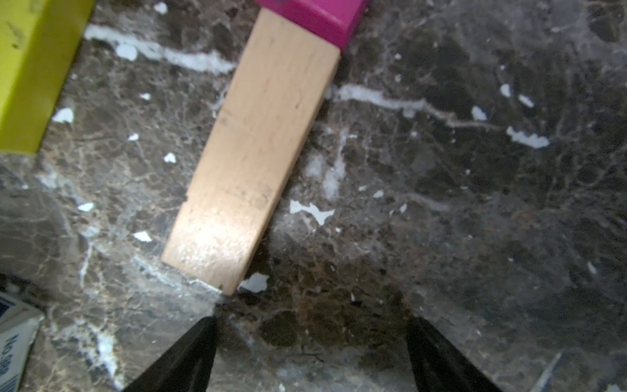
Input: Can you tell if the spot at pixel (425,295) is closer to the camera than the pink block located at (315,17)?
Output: no
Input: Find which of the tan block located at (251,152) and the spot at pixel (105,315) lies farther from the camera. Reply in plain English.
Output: Comparing the tan block located at (251,152) with the spot at pixel (105,315), the object at greater depth is the spot at pixel (105,315).
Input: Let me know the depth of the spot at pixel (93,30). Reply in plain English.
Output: The camera is separated from the spot at pixel (93,30) by 8.6 centimeters.
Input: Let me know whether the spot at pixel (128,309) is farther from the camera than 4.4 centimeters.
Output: yes
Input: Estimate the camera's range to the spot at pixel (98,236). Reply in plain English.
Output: The distance from the camera to the spot at pixel (98,236) is 9.4 centimeters.
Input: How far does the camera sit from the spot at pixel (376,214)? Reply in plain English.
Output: The camera is separated from the spot at pixel (376,214) by 9.3 centimeters.
